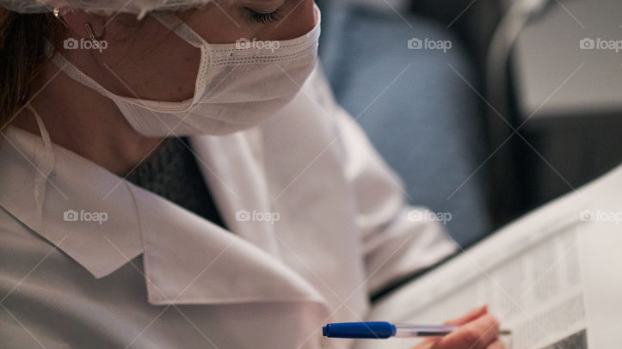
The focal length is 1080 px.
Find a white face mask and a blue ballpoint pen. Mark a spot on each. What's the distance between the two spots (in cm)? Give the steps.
White face mask: pixel (219, 84), depth ≈ 72.1 cm
Blue ballpoint pen: pixel (387, 329), depth ≈ 77.3 cm
Difference across the image ≈ 20.4 cm
Depth difference = 77.3 − 72.1 = 5.2 cm
Total distance = √(difference across the image² + depth difference²) = √(20.4² + 5.2²) = 21.1 cm
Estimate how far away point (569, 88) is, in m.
1.13
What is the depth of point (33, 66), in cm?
73.0
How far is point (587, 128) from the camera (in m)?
1.12
